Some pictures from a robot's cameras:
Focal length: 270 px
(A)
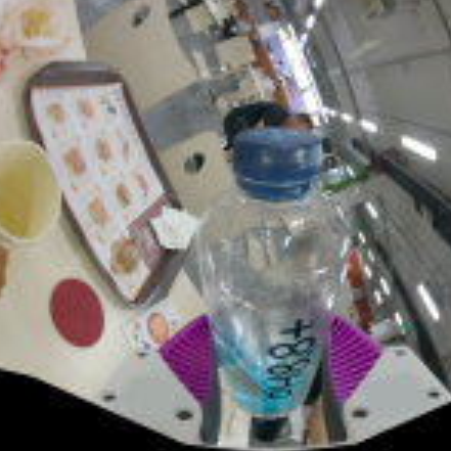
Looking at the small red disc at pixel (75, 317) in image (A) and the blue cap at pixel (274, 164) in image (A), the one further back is the small red disc.
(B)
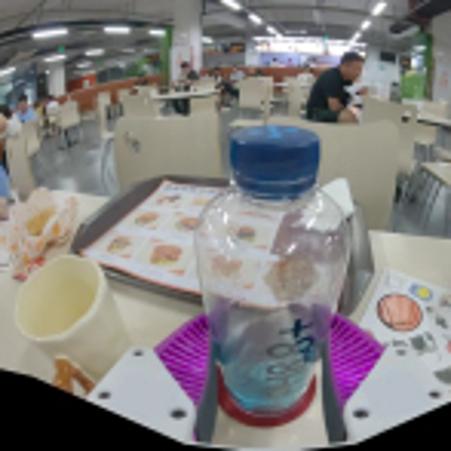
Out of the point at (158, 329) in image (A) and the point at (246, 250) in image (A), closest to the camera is the point at (246, 250) in image (A).
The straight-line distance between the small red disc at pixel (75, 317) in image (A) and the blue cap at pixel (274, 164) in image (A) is 0.3 m.
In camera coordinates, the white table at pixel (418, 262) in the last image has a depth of 0.3 m.
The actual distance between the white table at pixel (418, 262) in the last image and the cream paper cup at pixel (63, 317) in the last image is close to 0.4 m.
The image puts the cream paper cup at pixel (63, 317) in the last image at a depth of 0.2 m.
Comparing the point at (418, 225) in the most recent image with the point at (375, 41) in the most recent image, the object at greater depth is the point at (375, 41) in the most recent image.
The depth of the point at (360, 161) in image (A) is 7.3 m.
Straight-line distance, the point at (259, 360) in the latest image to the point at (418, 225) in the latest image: 2.1 m.
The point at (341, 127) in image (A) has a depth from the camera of 7.2 m.
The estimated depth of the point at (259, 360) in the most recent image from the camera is 0.1 m.
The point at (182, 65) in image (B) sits 4.5 m from the camera.
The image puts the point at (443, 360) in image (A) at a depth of 4.3 m.
